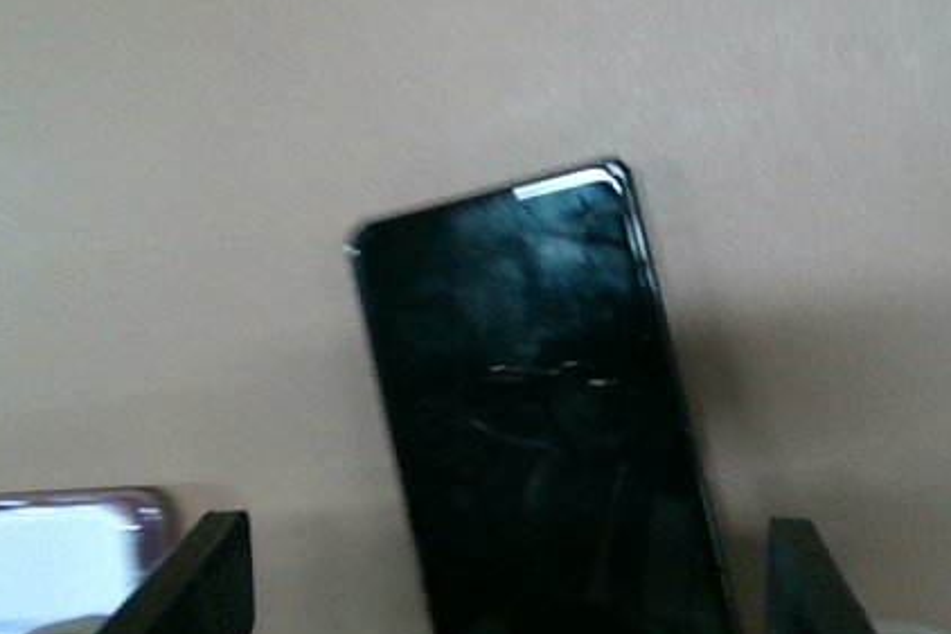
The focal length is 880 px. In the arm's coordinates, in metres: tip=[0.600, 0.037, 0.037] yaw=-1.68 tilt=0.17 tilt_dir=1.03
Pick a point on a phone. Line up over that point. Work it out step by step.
Phone: at (566, 540)
Where the gripper would land: (546, 473)
Gap right in the image: about 0.004 m
Gap up in the image: about -0.016 m
Image right, in the arm's axes = (cos(yaw), sin(yaw)) = (cos(-1.68), sin(-1.68)) = (-0.109, -0.994)
Image up, in the arm's axes = (-sin(yaw), cos(yaw)) = (0.994, -0.109)
Move = gap right * image right + gap up * image up = 0.004 * (-0.109, -0.994) + (-0.016) * (0.994, -0.109) = (-0.016, -0.002) m
Target = tip + move = (0.600, 0.037) + (-0.016, -0.002) = (0.584, 0.035) m
Length of the move = sqrt((-0.016)^2 + (-0.002)^2) = 0.016 m
Lined up before moving (within 0.02 m)? 0.016 < 0.02, so yes
